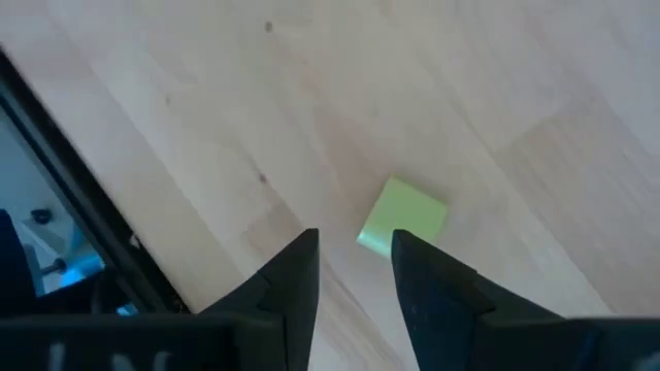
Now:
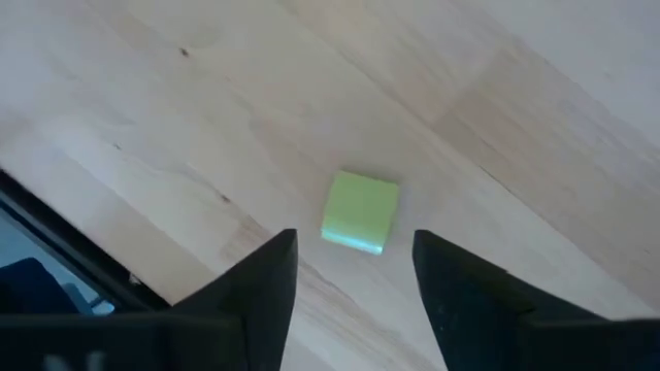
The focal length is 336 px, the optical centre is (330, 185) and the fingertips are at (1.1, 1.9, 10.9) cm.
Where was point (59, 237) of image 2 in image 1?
[65, 170]
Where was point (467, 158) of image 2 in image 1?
[519, 191]
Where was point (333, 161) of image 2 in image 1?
[387, 165]
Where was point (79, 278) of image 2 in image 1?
[76, 225]
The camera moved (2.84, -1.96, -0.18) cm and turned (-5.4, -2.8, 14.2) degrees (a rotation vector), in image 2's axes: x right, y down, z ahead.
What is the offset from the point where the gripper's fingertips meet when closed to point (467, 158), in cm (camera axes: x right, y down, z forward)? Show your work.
Match in image 1: (519, 191)
Lens distortion: small
Corrected for the turn = (519, 191) rotated by (5.4, 2.8, -14.2) degrees = (535, 109)
Disparity in x = 535 − 467 = 68 px
Pixels from centre = 535 − 330 = 205 px
Depth = (focal length × move right − pixels from centre × move ahead) / disparity = (336 × 2.84 − 205 × (-0.18)) / 68 = (954.24 − (-36.9)) / 68 = 991.14 / 68 = 14.6 cm
Right of the camera = (x − centre x) × depth / focal length = (467 − 330) × 14.6 / 336 = 6.0 cm
Down from the camera = (y − centre y) × depth / focal length = (158 − 185) × 14.6 / 336 = -1.2 cm
From the fingertips = (right, down, depth) − fingertips = (6.0, -1.2, 14.6) − (1.1, 1.9, 10.9) = (4.9, -3.1, 3.7) cm
Would the fingertips close on that exact spot? no
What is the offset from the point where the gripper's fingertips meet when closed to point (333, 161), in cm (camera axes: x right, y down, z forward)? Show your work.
Match in image 1: (387, 165)
Lens distortion: small
Corrected for the turn = (387, 165) rotated by (5.4, 2.8, -14.2) degrees = (394, 117)
Disparity in x = 394 − 333 = 61 px
Pixels from centre = 394 − 330 = 64 px
Depth = (focal length × move right − pixels from centre × move ahead) / disparity = (336 × 2.84 − 64 × (-0.18)) / 61 = (954.24 − (-11.52)) / 61 = 965.76 / 61 = 15.8 cm
Right of the camera = (x − centre x) × depth / focal length = (333 − 330) × 15.8 / 336 = 0.1 cm
Down from the camera = (y − centre y) × depth / focal length = (161 − 185) × 15.8 / 336 = -1.1 cm
From the fingertips = (right, down, depth) − fingertips = (0.1, -1.1, 15.8) − (1.1, 1.9, 10.9) = (-1.0, -3.0, 4.9) cm
Would the fingertips close on that exact spot? no
